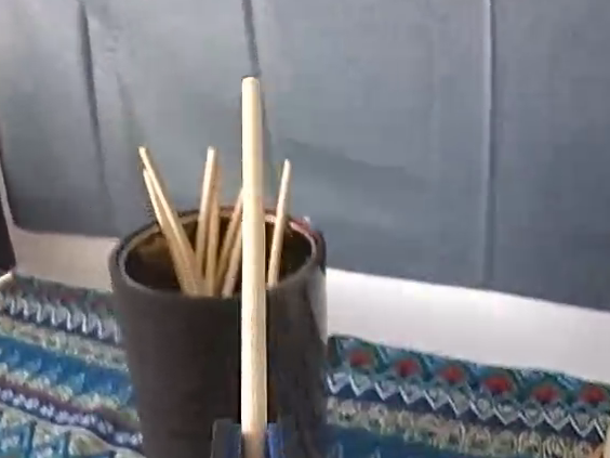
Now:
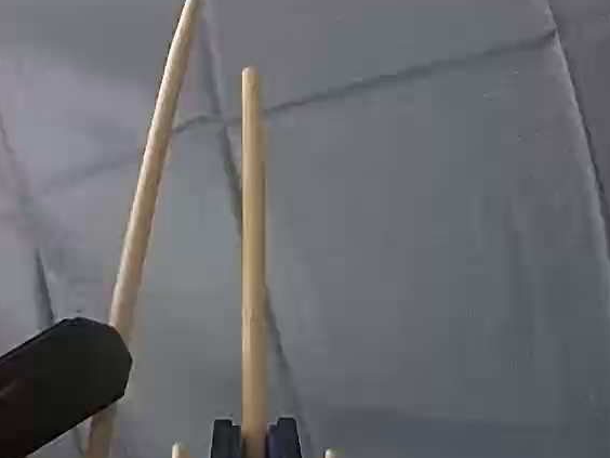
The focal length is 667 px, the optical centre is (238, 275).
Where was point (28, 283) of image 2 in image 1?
[73, 25]
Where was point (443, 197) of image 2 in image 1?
[387, 18]
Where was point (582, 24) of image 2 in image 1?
out of view
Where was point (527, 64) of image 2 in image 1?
out of view
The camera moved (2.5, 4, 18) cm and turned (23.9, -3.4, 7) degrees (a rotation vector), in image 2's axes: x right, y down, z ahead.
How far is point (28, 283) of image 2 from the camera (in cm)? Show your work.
Same point in image 1: (73, 25)
Lens distortion: too large to triangulate
Depth ≈ 52.5 cm
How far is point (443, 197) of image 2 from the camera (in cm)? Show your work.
Same point in image 1: (387, 18)
Lens distortion: too large to triangulate
Depth ≈ 35.0 cm
